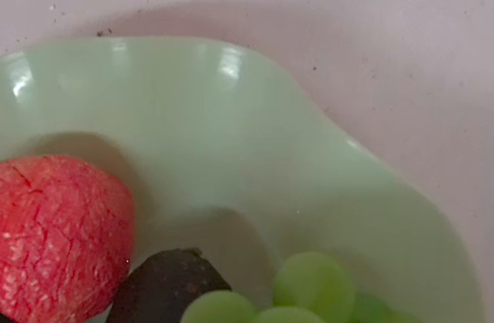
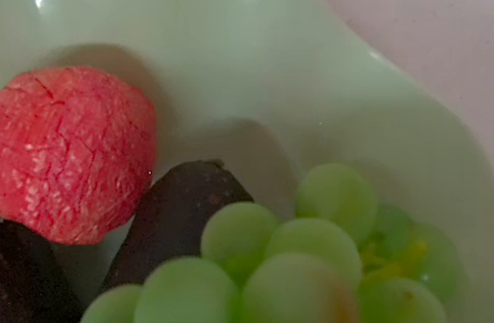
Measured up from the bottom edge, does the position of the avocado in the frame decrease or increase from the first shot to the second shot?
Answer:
Increase.
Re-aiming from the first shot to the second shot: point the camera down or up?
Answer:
Down.
